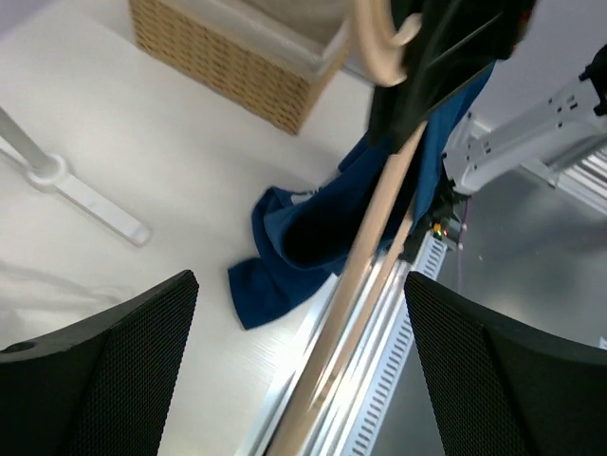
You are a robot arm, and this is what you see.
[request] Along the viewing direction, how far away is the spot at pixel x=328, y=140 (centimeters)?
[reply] 71.4 cm.
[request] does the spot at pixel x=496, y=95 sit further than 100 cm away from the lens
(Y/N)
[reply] N.
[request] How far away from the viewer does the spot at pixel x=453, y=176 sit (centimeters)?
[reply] Looks like 53.1 cm.
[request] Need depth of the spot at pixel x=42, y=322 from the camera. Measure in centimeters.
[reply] It's about 41.0 cm away.
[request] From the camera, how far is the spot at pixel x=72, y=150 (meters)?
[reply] Maybe 0.595 m.
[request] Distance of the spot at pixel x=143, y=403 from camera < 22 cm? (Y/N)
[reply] Y.
